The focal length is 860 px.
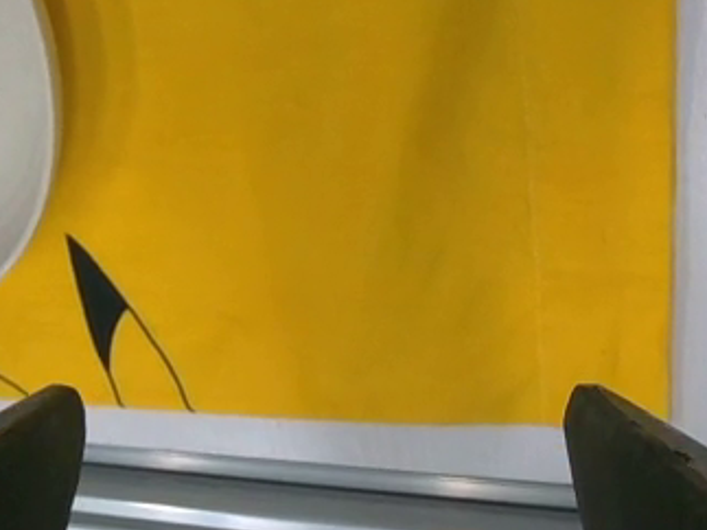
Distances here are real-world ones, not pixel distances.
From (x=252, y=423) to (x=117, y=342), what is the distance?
63 millimetres

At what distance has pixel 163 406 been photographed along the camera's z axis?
35.1 cm

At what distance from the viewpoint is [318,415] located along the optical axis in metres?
0.329

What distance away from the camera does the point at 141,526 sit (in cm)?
38.8

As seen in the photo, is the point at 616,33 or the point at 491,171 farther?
the point at 491,171

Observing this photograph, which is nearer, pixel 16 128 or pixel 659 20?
pixel 659 20

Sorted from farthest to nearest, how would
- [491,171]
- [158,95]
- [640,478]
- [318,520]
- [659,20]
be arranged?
[318,520] > [158,95] > [491,171] > [659,20] > [640,478]

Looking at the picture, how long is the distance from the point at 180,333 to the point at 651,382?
17.2cm

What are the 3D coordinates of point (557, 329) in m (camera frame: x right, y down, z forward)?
(0.067, 0.021, 0.284)

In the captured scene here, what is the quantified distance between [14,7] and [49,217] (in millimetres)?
80

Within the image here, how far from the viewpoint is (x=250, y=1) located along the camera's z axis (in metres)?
0.266

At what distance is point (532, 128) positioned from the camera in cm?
25.8

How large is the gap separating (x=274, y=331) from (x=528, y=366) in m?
0.093

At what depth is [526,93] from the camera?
254 mm

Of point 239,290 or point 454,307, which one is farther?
point 239,290

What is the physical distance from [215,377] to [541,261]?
0.449ft

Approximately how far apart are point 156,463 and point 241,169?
0.150 meters

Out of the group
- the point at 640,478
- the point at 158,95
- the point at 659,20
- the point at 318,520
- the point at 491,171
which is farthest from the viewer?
the point at 318,520

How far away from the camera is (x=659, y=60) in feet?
0.786

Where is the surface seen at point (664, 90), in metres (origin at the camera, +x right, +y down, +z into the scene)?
(0.088, -0.049, 0.243)

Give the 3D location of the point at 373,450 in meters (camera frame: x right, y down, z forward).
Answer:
(0.008, 0.072, 0.332)

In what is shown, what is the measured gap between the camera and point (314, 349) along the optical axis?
0.316 metres

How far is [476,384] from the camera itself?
0.303 m
